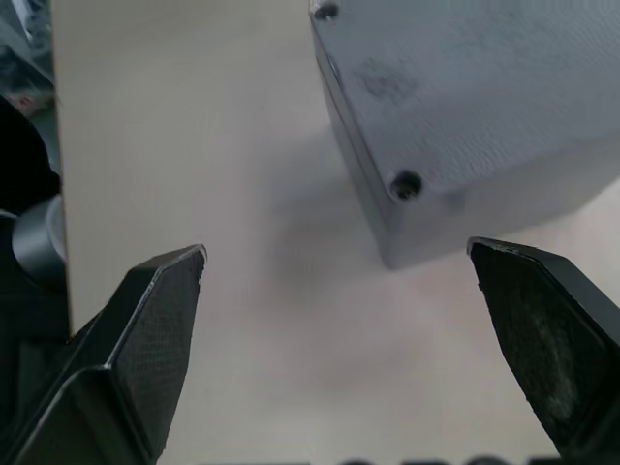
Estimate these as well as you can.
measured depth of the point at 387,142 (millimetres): 98
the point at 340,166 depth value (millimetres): 176
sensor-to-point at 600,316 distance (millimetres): 60
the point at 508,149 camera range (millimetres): 93
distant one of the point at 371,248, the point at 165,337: point at 371,248
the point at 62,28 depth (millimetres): 261
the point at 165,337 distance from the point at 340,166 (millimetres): 123
